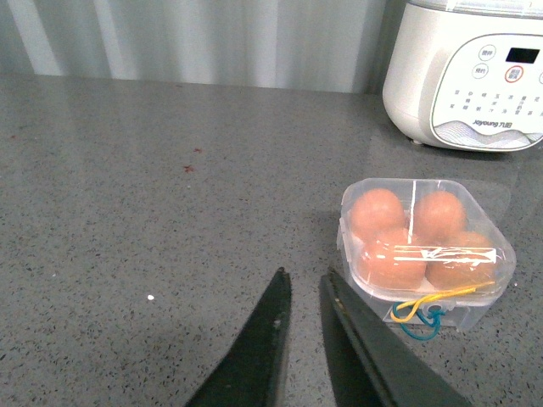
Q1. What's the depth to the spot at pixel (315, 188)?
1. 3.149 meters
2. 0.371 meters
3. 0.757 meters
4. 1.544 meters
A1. 2

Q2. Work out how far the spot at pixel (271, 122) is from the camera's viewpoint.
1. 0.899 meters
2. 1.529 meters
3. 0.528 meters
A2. 3

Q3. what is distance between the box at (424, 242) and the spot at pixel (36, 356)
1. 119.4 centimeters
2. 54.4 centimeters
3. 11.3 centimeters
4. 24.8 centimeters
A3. 4

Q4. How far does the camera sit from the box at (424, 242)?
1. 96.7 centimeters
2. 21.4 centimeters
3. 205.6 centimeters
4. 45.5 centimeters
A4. 2

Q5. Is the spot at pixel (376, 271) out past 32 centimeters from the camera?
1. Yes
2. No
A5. 2

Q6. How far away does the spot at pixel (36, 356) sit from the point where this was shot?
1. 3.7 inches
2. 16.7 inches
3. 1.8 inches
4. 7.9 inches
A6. 4

